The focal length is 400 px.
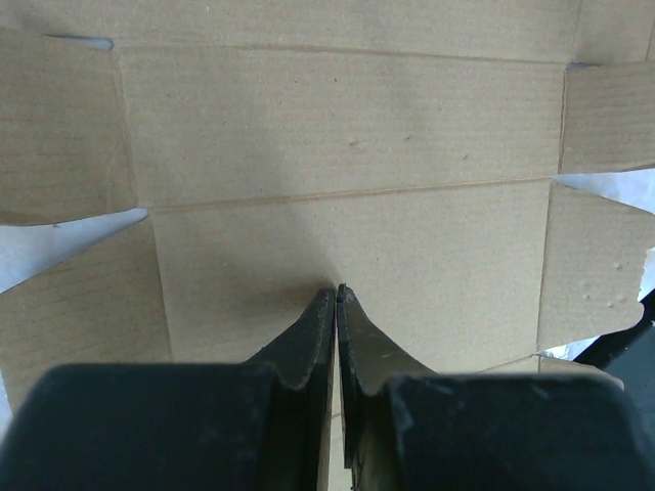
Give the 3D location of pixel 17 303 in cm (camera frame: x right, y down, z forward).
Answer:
(-9.0, 1.6, 11.3)

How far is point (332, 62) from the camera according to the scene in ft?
0.44

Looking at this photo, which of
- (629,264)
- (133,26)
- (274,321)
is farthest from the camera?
(629,264)

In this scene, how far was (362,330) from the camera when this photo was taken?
0.10 metres

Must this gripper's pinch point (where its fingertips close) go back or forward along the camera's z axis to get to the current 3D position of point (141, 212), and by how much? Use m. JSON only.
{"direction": "back", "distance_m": 0.027}

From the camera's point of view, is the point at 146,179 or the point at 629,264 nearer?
the point at 146,179

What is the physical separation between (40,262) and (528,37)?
194mm

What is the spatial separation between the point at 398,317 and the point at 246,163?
0.09m

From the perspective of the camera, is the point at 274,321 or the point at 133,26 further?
the point at 274,321

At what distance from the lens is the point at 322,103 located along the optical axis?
0.14 metres

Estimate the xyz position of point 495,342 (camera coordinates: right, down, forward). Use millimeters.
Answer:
(78, 46, 191)

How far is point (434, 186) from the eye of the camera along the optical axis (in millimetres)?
160

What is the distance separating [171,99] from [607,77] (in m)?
0.18

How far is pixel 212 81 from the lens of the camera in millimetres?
122

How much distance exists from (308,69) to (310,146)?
25 mm

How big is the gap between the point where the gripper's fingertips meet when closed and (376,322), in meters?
0.03

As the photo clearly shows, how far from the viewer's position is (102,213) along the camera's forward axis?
0.383ft

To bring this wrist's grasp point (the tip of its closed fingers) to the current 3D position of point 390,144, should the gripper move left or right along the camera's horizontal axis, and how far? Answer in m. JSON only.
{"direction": "right", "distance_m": 0.021}

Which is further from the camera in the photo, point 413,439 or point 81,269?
point 81,269

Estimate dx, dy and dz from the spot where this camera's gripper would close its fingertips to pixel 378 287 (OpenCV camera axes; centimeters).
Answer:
(1.7, -0.2, 1.1)

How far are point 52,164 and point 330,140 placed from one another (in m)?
0.08

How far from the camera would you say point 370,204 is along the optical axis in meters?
0.15

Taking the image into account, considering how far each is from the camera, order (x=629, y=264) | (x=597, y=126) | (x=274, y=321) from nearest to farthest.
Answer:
(x=274, y=321) → (x=597, y=126) → (x=629, y=264)

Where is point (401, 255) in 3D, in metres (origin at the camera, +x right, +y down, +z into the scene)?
(0.028, 0.004, 0.161)

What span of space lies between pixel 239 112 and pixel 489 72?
0.331 ft

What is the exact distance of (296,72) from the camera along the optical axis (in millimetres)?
131

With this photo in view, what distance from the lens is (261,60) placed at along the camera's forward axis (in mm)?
126
